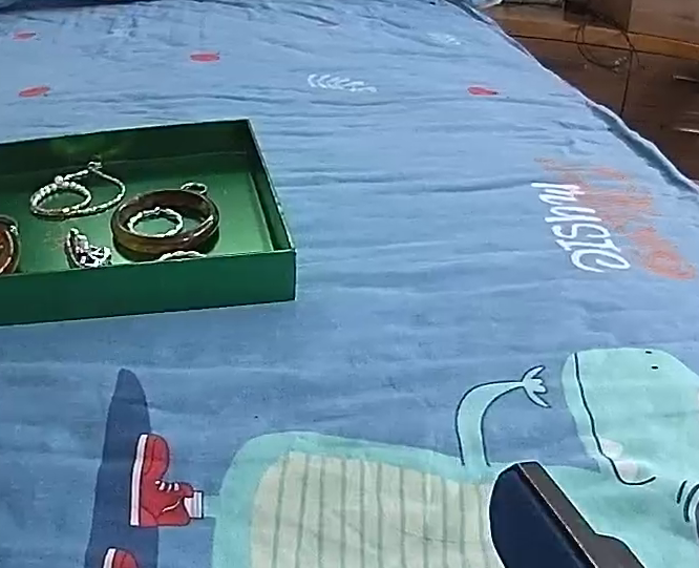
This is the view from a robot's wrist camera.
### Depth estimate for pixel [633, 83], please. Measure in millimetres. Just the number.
1639

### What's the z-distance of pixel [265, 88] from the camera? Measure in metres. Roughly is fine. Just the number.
0.74

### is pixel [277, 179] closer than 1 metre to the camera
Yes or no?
Yes

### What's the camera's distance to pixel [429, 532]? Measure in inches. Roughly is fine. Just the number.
10

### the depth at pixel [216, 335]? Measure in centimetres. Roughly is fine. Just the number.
35

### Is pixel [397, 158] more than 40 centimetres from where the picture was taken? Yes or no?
Yes

